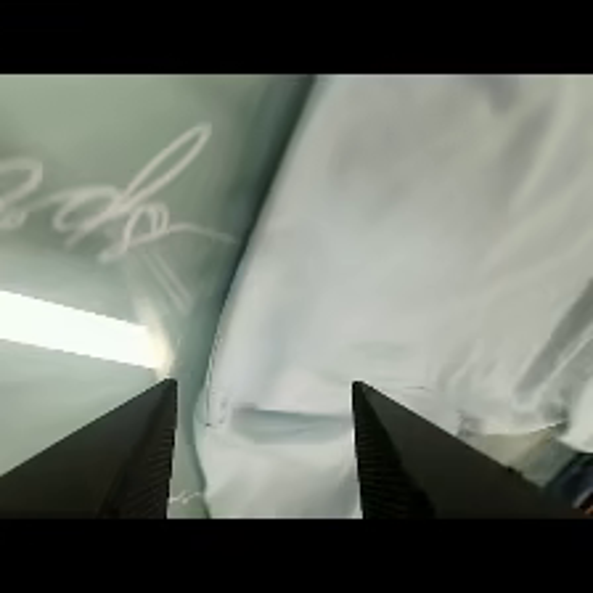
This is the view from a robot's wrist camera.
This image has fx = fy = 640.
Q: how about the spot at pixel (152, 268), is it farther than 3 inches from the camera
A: Yes.
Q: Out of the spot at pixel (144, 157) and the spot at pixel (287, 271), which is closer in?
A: The spot at pixel (144, 157).
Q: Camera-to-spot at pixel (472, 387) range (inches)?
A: 15 inches.
